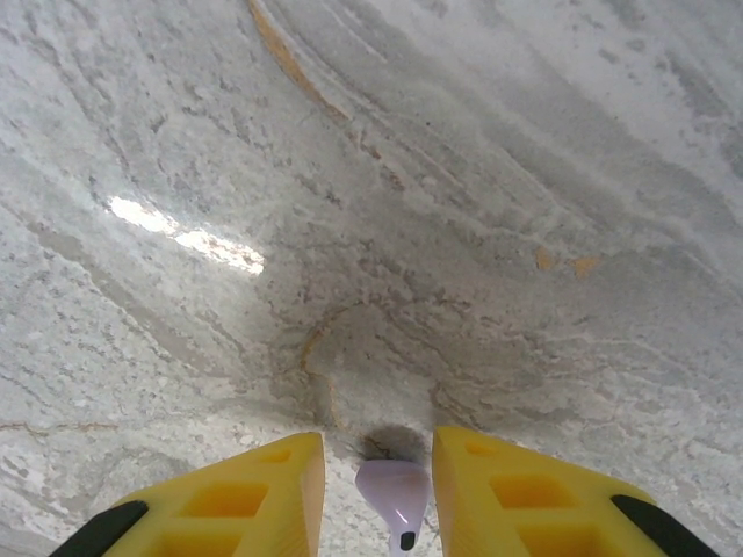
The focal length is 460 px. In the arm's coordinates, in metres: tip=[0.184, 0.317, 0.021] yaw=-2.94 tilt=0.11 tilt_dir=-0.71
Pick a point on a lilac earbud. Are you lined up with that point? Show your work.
Lilac earbud: pixel (392, 493)
Going straight down, the gripper lands at: (380, 423)
Offset right in the image ~ 0.003 m
Offset up in the image ~ -0.011 m
Image right, in the arm's axes = (cos(yaw), sin(yaw)) = (cos(-2.94), sin(-2.94)) = (-0.980, -0.200)
Image up, in the arm's axes = (-sin(yaw), cos(yaw)) = (0.200, -0.980)
Move = offset right * image right + offset up * image up = 0.003 * (-0.980, -0.200) + (-0.011) * (0.200, -0.980) = (-0.005, 0.010) m
Target = tip + move = (0.184, 0.317) + (-0.005, 0.010) = (0.179, 0.327) m
Distance to move = sqrt((-0.005)**2 + 0.010**2) = 0.011 m
Lined up (within 0.02 m)? 0.011 < 0.02, so yes
